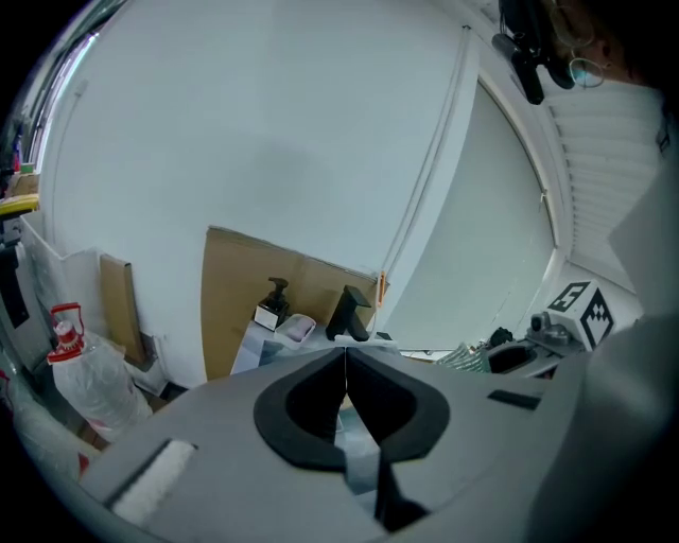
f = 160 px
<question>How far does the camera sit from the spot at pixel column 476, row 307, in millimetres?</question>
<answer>923 millimeters.</answer>
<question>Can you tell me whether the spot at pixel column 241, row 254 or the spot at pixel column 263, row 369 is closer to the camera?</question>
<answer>The spot at pixel column 263, row 369.</answer>
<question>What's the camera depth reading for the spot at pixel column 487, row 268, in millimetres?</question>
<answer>823 millimeters.</answer>
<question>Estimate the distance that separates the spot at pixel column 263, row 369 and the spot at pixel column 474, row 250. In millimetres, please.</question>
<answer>1041 millimeters.</answer>
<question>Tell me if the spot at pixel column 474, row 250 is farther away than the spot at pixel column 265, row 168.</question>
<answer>Yes.</answer>
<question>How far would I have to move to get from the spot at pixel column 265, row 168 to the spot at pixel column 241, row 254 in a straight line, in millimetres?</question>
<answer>258 millimeters.</answer>
